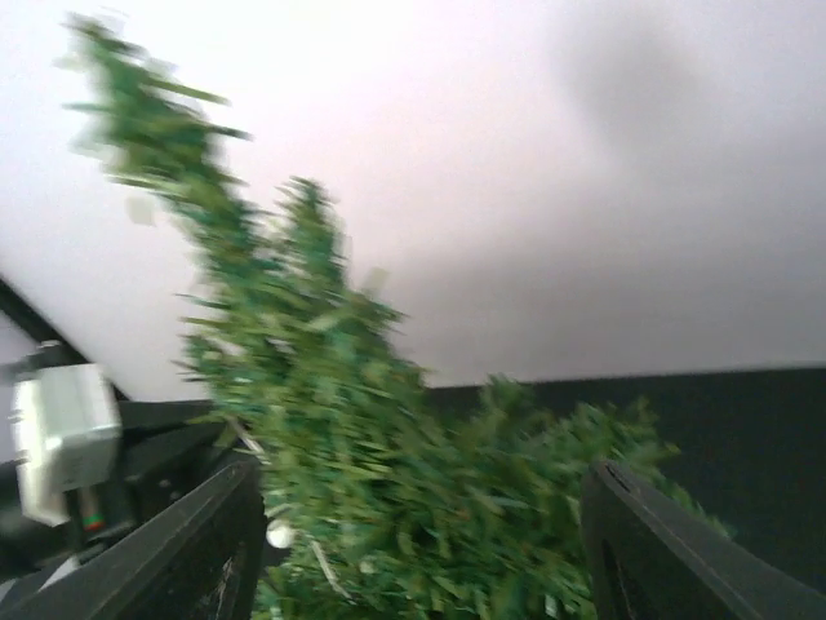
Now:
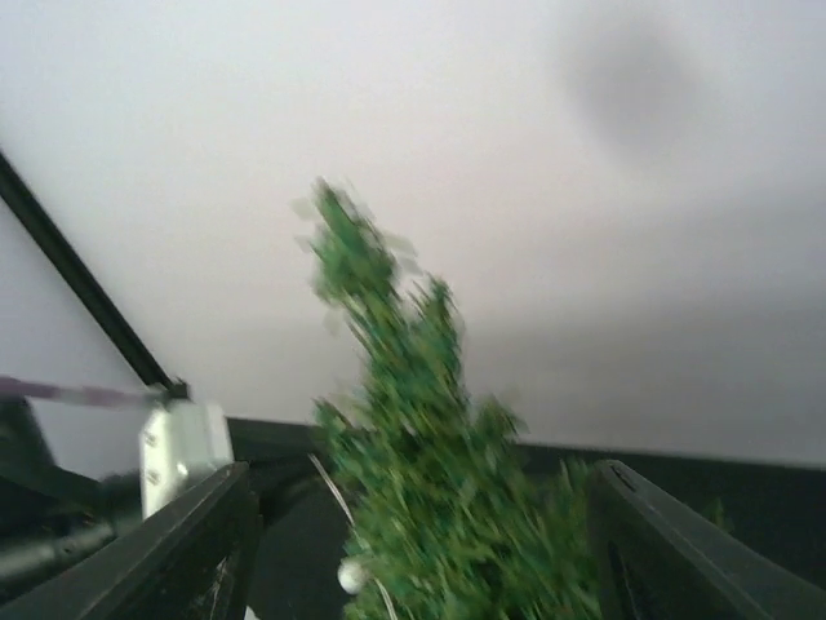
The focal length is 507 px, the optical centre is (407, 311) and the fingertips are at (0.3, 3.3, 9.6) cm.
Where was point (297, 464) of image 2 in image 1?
[212, 426]
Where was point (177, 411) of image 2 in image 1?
[46, 379]
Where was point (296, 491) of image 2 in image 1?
[215, 454]
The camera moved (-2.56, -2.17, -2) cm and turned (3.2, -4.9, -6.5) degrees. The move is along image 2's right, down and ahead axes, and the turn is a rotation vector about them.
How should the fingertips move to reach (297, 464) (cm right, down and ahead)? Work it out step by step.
Same point in image 1: (212, 426)
Lens distortion: small
Corrected for the turn = (212, 426) rotated by (-3.2, 4.9, 6.5) degrees = (245, 432)
Parallax in x = 245 - 297 = -52 px
Pixels from centre = 245 - 407 = -162 px
Depth = (focal length * move right - pixels from centre * move ahead) / parallax = (507 * (-2.56) - (-162) * (-2)) / (-52) = (-1297.92 - 324) / (-52) = -1621.92 / (-52) = 31.2 cm
Right of the camera = (x - centre x) * depth / focal length = (297 - 407) * 31.2 / 507 = -6.8 cm
Down from the camera = (y - centre y) * depth / focal length = (464 - 311) * 31.2 / 507 = 9.4 cm
From the fingertips = (right, down, depth) - fingertips = (-6.8, 9.4, 31.2) - (0.3, 3.3, 9.6) = (-7.1, 6.1, 21.6) cm
Between the fingers? no
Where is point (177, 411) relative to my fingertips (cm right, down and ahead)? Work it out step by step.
Same point in image 1: (46, 379)
Lens distortion: small
Corrected for the turn = (46, 379) rotated by (-3.2, 4.9, 6.5) degrees = (99, 366)
Parallax in x = 99 - 177 = -78 px
Pixels from centre = 99 - 407 = -308 px
Depth = (focal length * move right - pixels from centre * move ahead) / parallax = (507 * (-2.56) - (-308) * (-2)) / (-78) = (-1297.92 - 616) / (-78) = -1913.92 / (-78) = 24.5 cm
Right of the camera = (x - centre x) * depth / focal length = (177 - 407) * 24.5 / 507 = -11.1 cm
Down from the camera = (y - centre y) * depth / focal length = (411 - 311) * 24.5 / 507 = 4.8 cm
From the fingertips = (right, down, depth) - fingertips = (-11.1, 4.8, 24.5) - (0.3, 3.3, 9.6) = (-11.4, 1.5, 14.9) cm
Between the fingers? no
